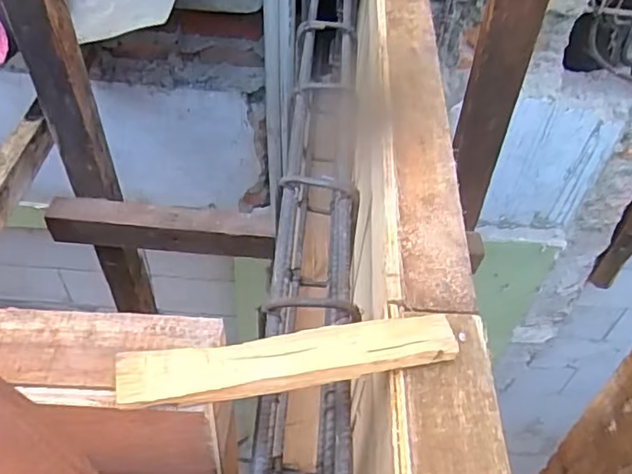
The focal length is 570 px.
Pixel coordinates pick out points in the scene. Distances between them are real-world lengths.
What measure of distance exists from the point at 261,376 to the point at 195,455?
0.082 meters

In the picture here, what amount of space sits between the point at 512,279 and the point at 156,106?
1054 millimetres

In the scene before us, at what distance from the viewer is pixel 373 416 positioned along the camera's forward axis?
1.333ft

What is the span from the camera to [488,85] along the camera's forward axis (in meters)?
0.813

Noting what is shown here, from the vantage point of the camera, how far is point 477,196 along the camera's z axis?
0.959 meters

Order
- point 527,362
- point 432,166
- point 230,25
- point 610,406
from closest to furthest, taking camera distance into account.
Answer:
1. point 610,406
2. point 432,166
3. point 230,25
4. point 527,362

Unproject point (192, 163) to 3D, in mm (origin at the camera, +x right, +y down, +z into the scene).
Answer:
(-298, -176, 1377)

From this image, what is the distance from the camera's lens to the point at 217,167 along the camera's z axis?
54.30 inches

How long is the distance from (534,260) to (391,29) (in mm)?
1053

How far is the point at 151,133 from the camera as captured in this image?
1.311 meters

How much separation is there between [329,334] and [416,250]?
0.116 metres

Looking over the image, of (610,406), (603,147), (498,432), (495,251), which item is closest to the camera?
(498,432)

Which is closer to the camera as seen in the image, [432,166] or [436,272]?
[436,272]

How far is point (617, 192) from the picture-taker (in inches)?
55.15

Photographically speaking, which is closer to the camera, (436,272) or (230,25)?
(436,272)

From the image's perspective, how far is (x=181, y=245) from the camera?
101.3 cm

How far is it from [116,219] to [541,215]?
1.029 meters

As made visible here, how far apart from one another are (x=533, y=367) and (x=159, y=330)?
6.151 feet

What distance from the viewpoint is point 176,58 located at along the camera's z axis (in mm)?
1212

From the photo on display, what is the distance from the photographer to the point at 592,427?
40.7 cm

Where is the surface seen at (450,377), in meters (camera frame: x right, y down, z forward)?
(0.086, 0.090, 0.366)

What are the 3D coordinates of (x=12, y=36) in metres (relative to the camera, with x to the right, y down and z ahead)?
(-0.428, -0.283, 0.809)
